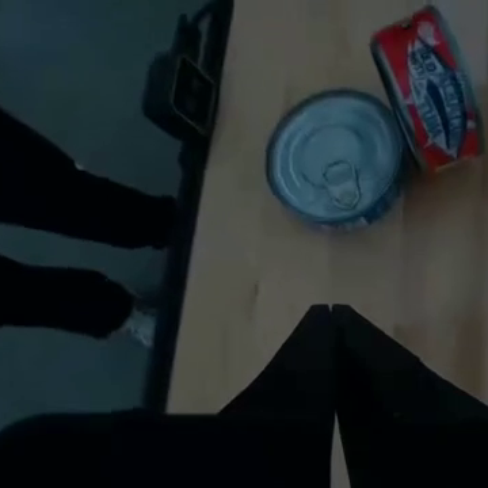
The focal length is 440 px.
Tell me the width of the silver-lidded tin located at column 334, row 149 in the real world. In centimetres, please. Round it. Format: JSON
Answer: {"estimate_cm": 8}
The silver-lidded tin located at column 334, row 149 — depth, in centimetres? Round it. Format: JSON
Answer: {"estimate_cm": 27}
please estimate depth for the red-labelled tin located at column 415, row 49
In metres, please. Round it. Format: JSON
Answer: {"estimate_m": 0.21}
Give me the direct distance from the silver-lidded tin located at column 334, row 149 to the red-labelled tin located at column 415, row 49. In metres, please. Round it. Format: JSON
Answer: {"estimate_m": 0.08}
